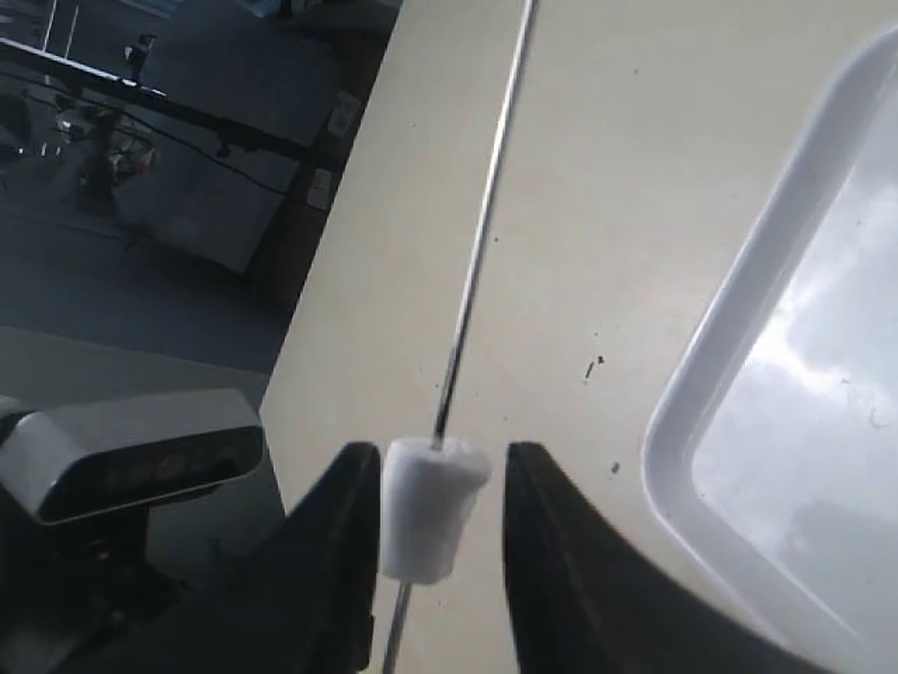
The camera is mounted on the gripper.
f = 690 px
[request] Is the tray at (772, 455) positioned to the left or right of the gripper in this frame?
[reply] The tray at (772, 455) is positioned to the gripper's right.
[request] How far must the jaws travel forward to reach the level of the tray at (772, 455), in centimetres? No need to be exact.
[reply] The approach depth from the fingertips to the tray at (772, 455) is about 9 centimetres.
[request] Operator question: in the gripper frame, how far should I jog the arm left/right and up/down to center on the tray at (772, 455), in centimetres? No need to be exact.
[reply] To center the tray at (772, 455) on the tool axis, the gripper moves 11 centimetres to the right and 5 centimetres down.
